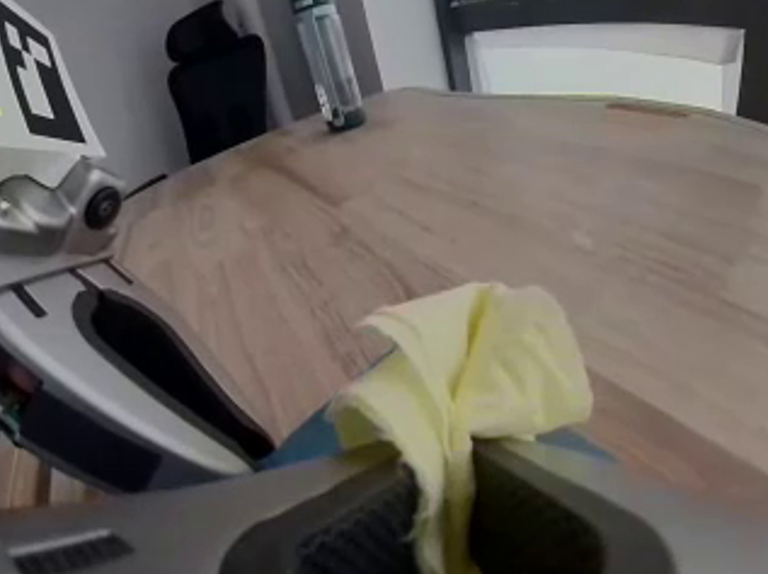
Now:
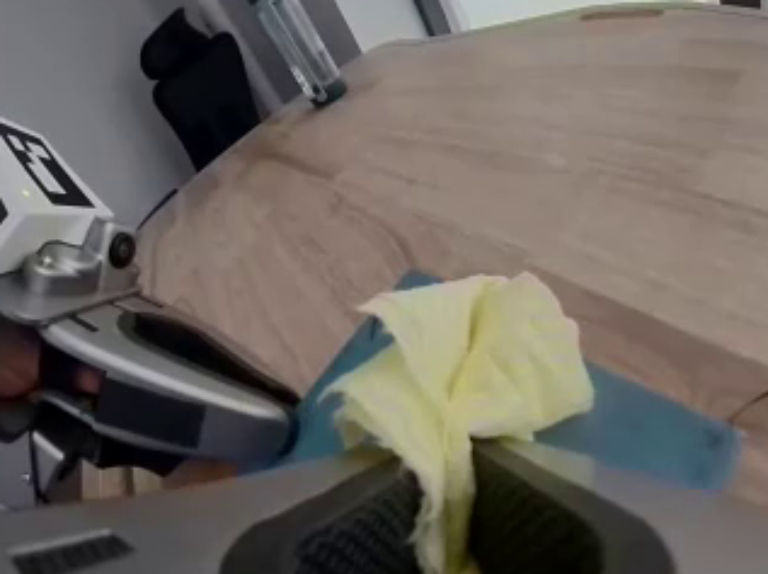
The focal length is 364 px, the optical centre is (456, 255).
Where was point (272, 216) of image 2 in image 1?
[266, 230]
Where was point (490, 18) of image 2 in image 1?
[515, 87]
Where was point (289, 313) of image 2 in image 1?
[268, 340]
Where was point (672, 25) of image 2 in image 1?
[697, 129]
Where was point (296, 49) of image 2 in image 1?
[326, 69]
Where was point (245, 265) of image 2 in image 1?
[226, 274]
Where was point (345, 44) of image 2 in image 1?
[371, 78]
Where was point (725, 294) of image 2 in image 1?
[749, 406]
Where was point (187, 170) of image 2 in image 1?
[182, 161]
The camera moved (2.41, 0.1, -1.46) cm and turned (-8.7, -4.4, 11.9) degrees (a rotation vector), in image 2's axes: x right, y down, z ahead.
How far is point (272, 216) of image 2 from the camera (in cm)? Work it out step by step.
In image 1: (266, 230)
Lens distortion: too large to triangulate
Estimated depth: about 34.0 cm
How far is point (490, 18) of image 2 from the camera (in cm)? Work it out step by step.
In image 1: (515, 87)
Lens distortion: too large to triangulate
Estimated depth: about 100.9 cm
